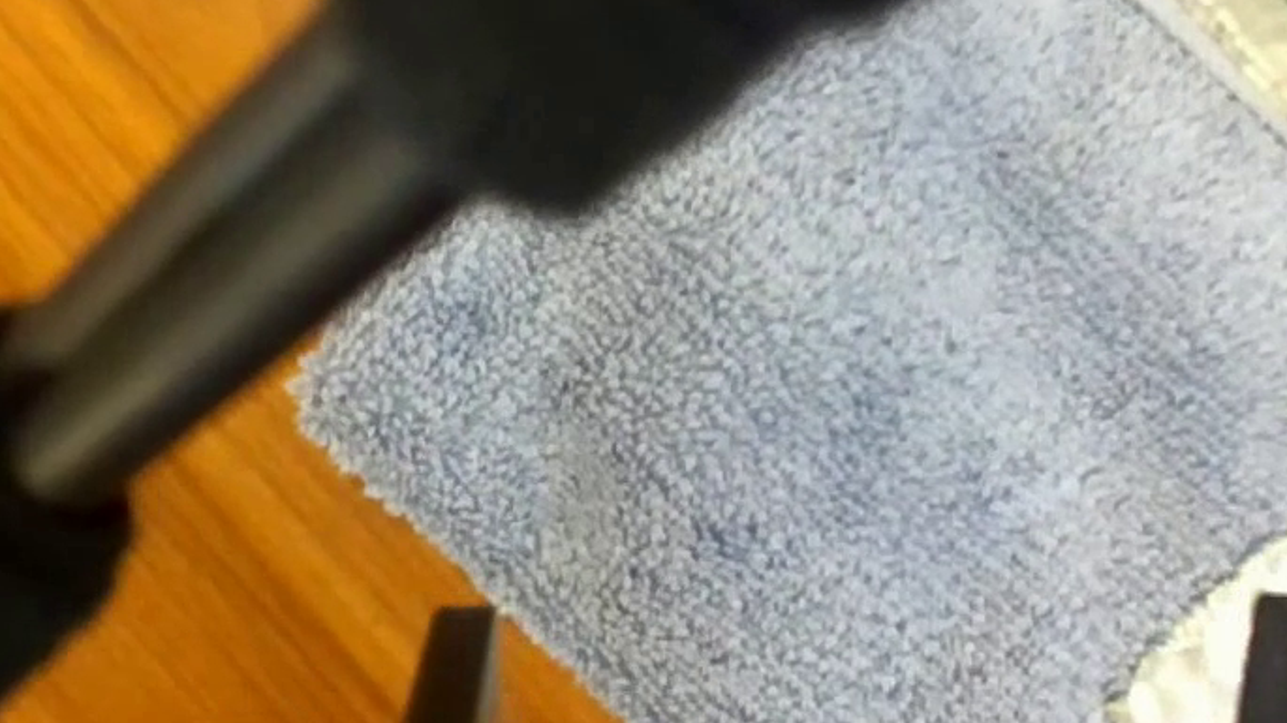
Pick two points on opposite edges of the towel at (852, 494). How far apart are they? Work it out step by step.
True span ≈ 15.1 cm
Edges: (624, 719), (1262, 94)
Span in the image = sqrt((1262 - 624)^2 + (719 - 94)^2) = 893 px
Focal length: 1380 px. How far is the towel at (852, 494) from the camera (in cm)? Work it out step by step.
Depth = focal length * true span / span in the image = 1380 * 15.1 / 893 = 23.3 cm
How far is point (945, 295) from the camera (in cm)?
23.5
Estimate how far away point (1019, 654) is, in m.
0.244
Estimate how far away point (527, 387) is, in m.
0.243
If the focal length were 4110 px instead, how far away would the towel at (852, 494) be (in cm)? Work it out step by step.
Depth = focal length * true span / span in the image = 4110 * 15.1 / 893 = 69.5 cm
